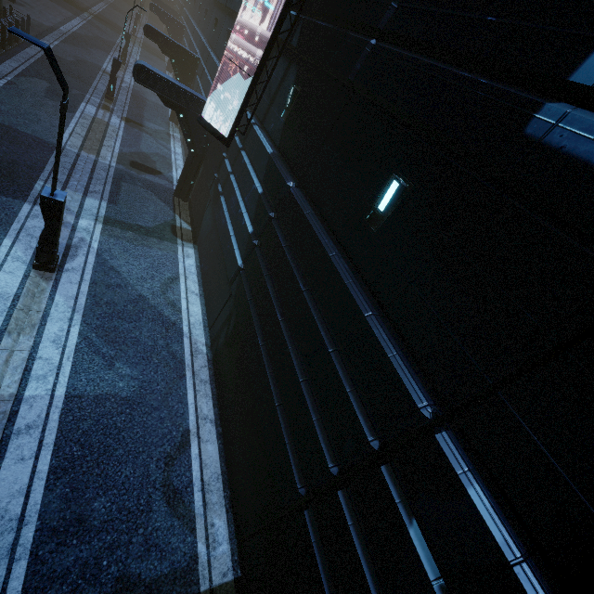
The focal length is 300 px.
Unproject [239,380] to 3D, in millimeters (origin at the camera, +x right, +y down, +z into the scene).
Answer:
(-1526, 2221, 7941)

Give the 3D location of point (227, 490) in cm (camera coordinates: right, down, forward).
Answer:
(-170, 475, 730)

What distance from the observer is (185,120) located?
44.0 ft

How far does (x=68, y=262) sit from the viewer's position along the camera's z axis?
9414mm

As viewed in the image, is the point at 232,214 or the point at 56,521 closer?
the point at 56,521

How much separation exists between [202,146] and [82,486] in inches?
542

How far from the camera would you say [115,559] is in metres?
5.48

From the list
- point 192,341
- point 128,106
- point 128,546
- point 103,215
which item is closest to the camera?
point 128,546

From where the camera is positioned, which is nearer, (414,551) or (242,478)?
(414,551)

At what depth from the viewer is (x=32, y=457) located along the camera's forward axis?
583 centimetres

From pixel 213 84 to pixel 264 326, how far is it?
638 inches

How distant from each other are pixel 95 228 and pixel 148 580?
10.6 metres

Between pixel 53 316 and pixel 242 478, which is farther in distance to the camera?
pixel 53 316

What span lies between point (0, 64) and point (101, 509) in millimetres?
22282

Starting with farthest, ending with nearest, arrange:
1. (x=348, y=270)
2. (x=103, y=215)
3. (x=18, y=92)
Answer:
(x=18, y=92), (x=103, y=215), (x=348, y=270)

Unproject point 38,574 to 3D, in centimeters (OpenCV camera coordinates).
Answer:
(-426, 457, 490)

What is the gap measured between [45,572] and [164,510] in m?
1.96

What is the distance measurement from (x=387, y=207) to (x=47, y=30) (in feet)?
110

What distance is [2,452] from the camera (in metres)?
5.67

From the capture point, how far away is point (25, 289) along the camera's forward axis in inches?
316

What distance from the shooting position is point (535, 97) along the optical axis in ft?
10.8

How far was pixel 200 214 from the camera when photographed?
14.2 meters

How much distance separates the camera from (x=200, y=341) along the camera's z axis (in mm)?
10039
